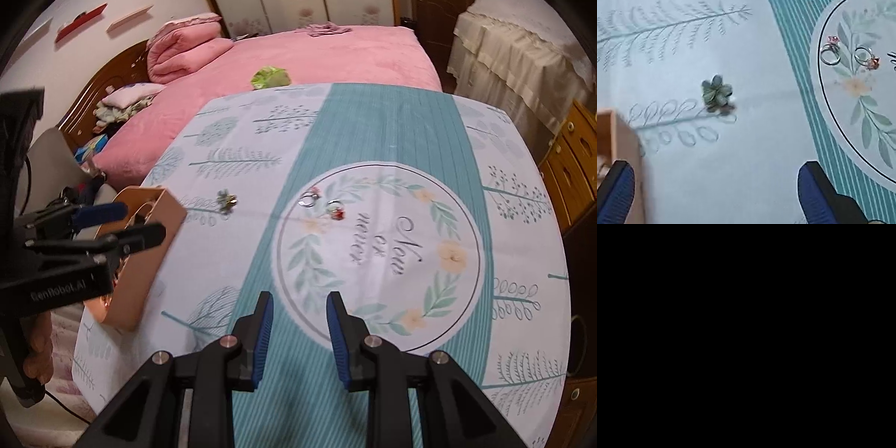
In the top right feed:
How wide must the gripper open to fit around the green flower brooch at 717,94 in mm?
21 mm
Tell me the distance between the camera and the green flower brooch at 717,94.
1: 113 mm 2: 216 mm
2
